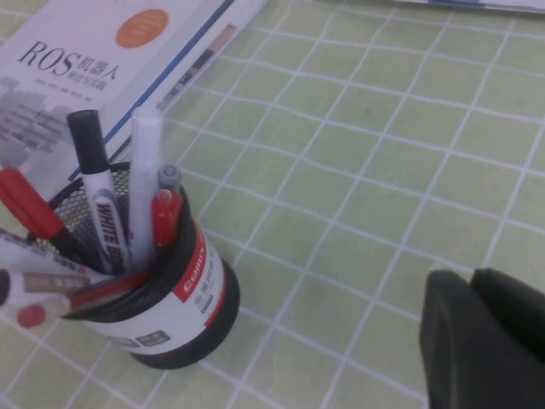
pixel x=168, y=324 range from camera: 11 in.
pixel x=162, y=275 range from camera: 10 in.
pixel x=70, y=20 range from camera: 20 in.
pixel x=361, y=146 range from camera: 15 in.
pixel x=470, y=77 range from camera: 15 in.
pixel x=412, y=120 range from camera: 15 in.
